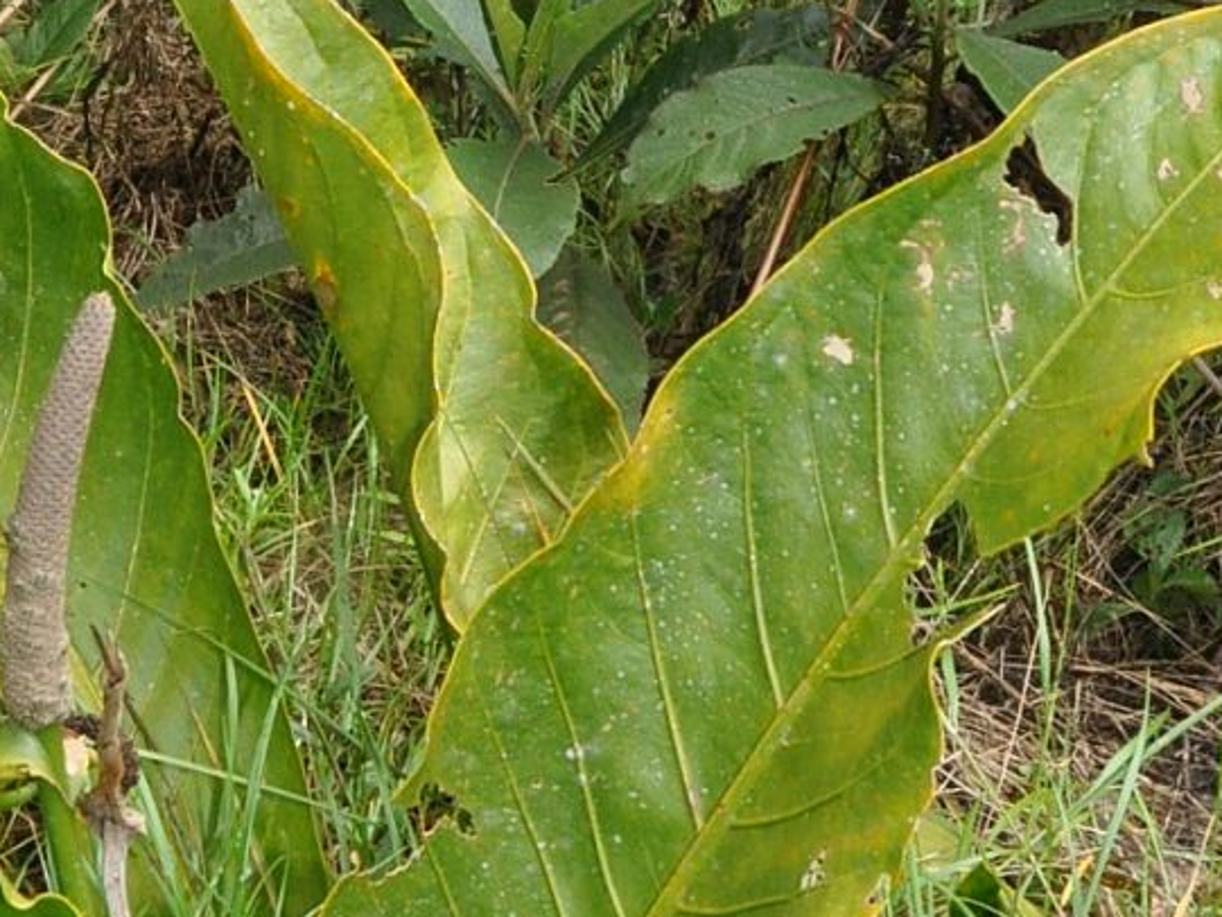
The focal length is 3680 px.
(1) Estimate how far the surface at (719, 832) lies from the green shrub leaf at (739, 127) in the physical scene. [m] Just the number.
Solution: 0.6
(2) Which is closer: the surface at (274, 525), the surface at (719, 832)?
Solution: surface at (719, 832)
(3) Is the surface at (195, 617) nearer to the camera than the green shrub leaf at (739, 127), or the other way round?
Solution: surface at (195, 617)
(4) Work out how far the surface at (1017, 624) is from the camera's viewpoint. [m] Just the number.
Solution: 1.9
